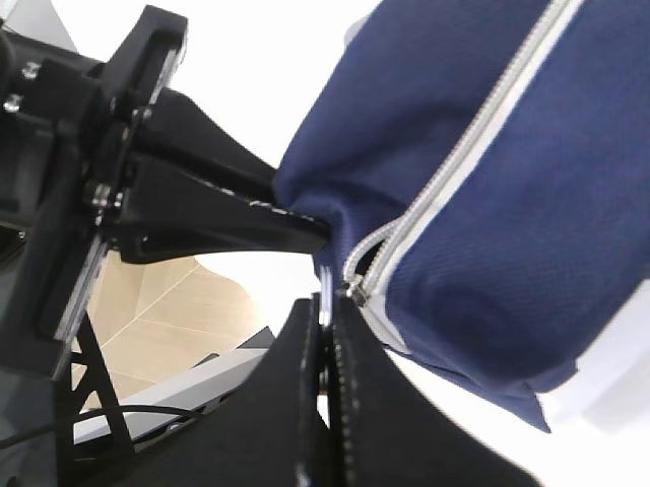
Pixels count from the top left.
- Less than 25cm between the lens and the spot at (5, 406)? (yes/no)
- No
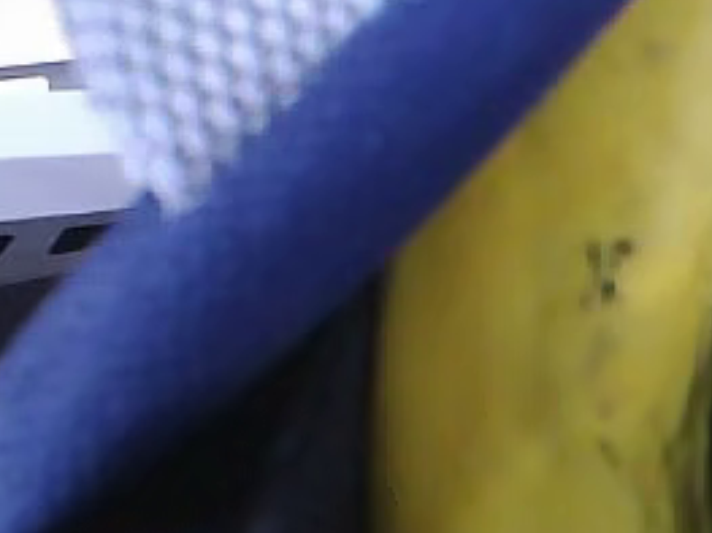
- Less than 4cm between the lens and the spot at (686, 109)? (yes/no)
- No
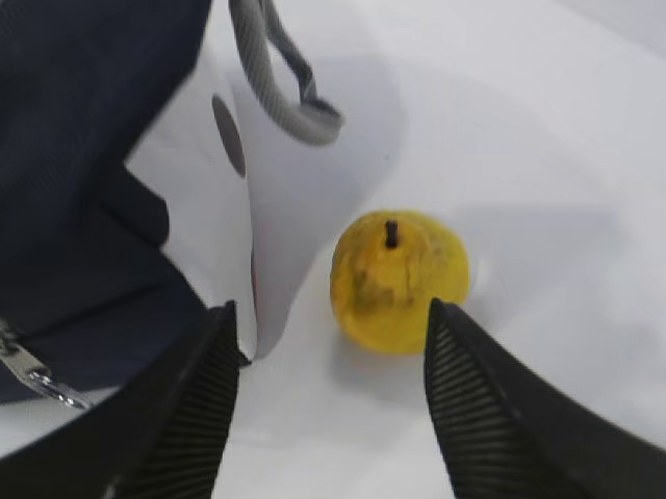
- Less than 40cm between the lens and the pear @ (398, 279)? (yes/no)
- Yes
